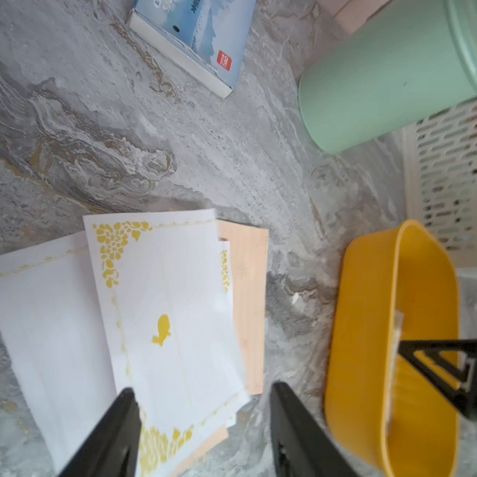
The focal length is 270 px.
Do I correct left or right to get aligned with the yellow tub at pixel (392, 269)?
right

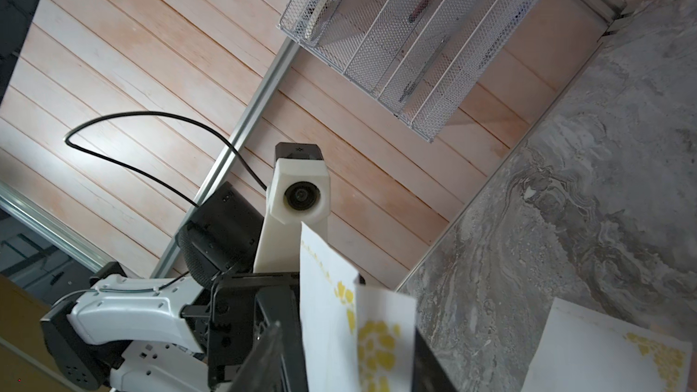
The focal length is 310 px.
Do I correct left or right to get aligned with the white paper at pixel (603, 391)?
right

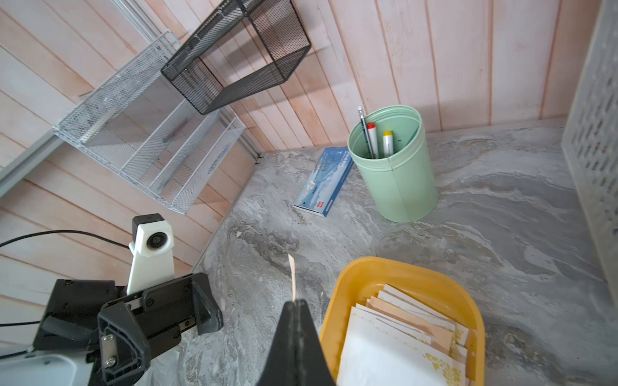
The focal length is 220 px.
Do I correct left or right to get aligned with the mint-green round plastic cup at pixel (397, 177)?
right

